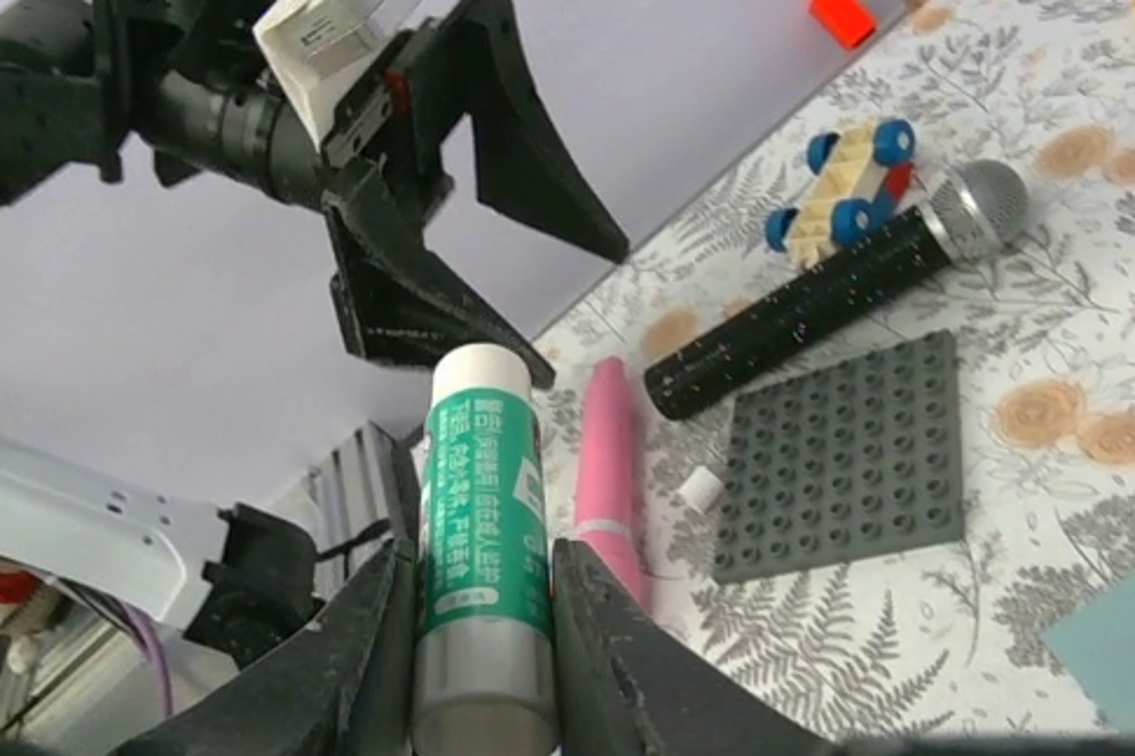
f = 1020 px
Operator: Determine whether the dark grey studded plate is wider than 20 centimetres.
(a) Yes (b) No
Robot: (b) No
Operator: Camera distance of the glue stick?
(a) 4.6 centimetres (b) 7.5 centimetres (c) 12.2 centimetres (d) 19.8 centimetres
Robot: (c) 12.2 centimetres
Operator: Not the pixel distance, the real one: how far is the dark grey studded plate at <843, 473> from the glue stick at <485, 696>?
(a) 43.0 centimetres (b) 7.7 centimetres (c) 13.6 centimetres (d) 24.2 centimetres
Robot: (a) 43.0 centimetres
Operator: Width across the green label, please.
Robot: 1.8 centimetres
